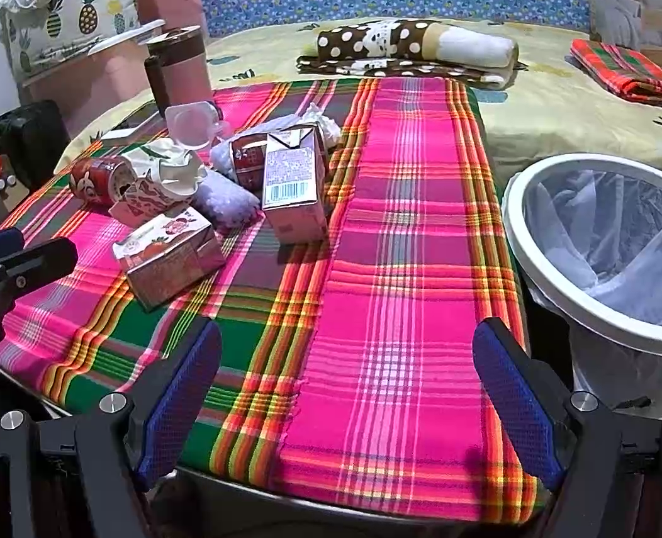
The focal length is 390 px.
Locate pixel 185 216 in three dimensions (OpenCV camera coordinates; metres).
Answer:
(-0.109, -0.037, 0.274)

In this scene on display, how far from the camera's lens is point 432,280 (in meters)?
0.247

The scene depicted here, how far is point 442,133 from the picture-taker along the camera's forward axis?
0.396 m

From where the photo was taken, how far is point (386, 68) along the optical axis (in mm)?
790

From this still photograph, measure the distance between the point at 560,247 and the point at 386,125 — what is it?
244 millimetres

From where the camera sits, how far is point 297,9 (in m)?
1.318

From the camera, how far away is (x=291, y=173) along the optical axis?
0.257m

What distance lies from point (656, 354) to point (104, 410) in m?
0.274

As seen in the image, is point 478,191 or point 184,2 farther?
point 184,2

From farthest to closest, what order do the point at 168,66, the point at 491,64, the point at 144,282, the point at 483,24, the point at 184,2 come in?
the point at 184,2
the point at 483,24
the point at 491,64
the point at 168,66
the point at 144,282

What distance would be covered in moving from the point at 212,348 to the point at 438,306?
0.515 feet

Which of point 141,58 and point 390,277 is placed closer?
point 390,277

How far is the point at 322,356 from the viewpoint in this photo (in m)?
0.215

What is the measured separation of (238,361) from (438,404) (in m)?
0.114

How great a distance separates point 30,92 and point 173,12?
2.491 feet

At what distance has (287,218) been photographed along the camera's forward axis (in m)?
0.258

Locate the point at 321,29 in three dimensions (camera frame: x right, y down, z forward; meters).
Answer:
(-0.039, -0.874, 1.231)

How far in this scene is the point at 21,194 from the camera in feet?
3.214

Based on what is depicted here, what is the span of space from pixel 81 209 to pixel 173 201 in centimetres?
19.5

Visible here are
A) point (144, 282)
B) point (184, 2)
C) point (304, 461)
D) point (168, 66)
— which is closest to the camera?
point (304, 461)

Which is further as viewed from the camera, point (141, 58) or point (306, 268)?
point (141, 58)

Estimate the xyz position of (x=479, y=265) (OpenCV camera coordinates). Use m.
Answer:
(0.100, -0.001, 0.250)

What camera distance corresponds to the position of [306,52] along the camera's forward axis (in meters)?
0.832
